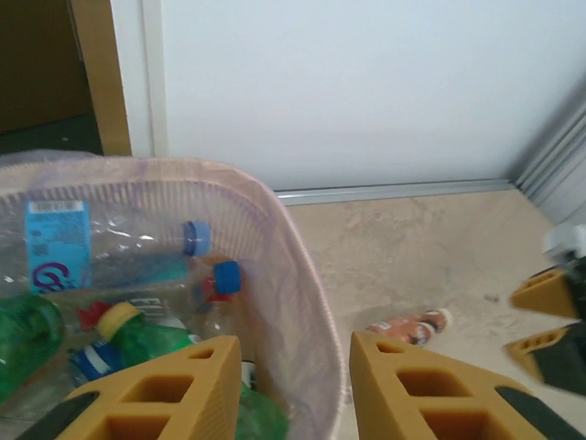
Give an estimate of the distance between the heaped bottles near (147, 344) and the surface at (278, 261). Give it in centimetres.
Roughly 11.4 centimetres in a straight line.
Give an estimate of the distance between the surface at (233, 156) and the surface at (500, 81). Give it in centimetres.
Roughly 59.0 centimetres in a straight line.
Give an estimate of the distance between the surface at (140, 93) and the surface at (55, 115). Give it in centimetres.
Roughly 158.0 centimetres in a straight line.
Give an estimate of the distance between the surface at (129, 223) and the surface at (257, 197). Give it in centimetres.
Roughly 11.4 centimetres in a straight line.
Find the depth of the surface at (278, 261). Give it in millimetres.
Roughly 278 millimetres from the viewpoint.
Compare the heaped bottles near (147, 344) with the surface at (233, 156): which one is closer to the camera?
The heaped bottles near (147, 344) is in front.
